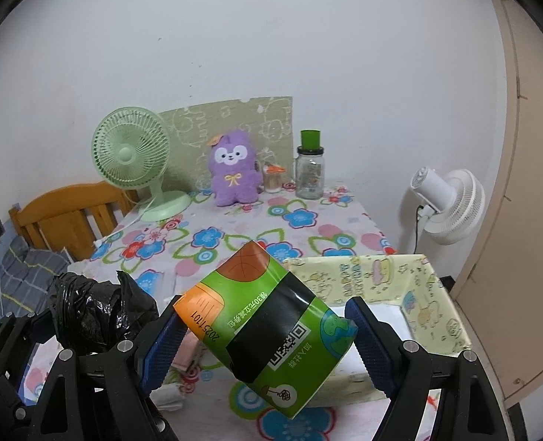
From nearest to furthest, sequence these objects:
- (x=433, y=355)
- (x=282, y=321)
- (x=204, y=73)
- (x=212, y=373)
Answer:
(x=433, y=355), (x=282, y=321), (x=212, y=373), (x=204, y=73)

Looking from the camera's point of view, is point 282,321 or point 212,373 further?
point 212,373

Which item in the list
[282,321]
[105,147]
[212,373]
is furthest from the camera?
[105,147]

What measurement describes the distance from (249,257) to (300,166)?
526 mm

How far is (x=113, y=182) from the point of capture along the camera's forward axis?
1.600 ft

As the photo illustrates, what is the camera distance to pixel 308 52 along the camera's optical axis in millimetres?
546

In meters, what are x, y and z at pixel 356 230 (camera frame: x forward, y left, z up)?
(0.490, -0.192, -0.021)

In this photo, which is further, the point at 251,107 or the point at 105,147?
the point at 251,107

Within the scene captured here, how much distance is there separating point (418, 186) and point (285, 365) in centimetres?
74.0

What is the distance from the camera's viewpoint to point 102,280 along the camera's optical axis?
0.38 m

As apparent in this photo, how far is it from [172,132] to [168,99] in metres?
0.11

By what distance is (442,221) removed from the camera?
1.997 feet

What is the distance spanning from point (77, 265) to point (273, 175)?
0.73m

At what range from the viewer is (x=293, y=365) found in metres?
0.08

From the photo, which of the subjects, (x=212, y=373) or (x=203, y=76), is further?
(x=203, y=76)

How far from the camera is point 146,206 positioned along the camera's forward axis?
24.50 inches

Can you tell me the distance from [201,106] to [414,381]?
0.74 meters

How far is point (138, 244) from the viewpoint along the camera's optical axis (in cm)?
49.2

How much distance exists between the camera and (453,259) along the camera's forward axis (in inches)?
40.16

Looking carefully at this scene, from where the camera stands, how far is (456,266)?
1.04 metres

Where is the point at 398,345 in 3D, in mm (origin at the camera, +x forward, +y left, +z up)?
(67, -48, -46)

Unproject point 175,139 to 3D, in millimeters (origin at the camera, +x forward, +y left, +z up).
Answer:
(660, 307, 265)

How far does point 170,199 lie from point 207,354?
0.51 meters
